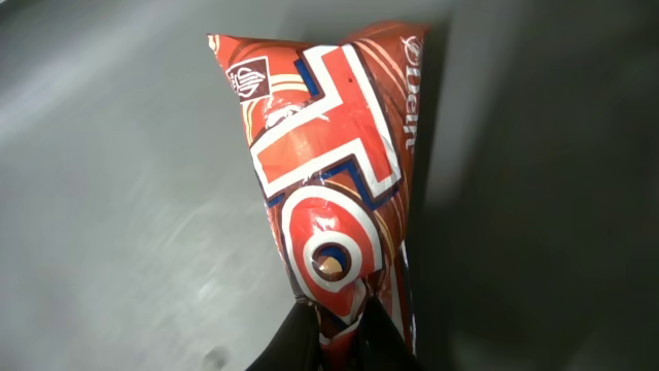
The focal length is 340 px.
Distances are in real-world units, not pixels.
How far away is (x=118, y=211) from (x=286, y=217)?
10.4 cm

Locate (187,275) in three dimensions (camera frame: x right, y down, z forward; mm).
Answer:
(-60, 37, 139)

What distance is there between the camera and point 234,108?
0.135 meters

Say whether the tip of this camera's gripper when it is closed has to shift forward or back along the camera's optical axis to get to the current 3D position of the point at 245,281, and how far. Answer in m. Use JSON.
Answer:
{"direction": "forward", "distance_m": 0.041}

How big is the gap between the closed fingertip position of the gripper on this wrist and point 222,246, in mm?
61

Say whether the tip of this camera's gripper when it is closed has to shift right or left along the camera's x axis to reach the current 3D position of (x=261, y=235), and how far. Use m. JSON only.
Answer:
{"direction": "left", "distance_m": 0.028}

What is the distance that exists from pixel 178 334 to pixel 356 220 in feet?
0.367

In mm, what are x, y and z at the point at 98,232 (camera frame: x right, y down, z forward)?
(-100, 20, 142)

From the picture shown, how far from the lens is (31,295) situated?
0.146 metres

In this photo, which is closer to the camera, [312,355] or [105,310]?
[312,355]

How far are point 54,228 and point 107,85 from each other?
0.219 ft

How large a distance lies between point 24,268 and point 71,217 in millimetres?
32

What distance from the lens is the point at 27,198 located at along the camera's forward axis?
0.145 m

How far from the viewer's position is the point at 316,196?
72mm

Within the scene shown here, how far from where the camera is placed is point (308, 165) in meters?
0.072

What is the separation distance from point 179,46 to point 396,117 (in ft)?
0.351

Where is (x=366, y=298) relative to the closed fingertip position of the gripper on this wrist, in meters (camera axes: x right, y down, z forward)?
(0.009, -0.008, -0.018)

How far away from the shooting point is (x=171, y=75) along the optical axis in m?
0.137

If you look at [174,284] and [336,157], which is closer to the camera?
[336,157]

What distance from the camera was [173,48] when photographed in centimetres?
13.6

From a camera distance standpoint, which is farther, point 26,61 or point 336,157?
point 26,61

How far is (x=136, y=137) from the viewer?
0.139m

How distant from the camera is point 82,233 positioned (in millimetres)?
143

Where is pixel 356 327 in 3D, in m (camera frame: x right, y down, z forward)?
(0.005, 0.031, 0.073)

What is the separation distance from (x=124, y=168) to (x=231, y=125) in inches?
1.98
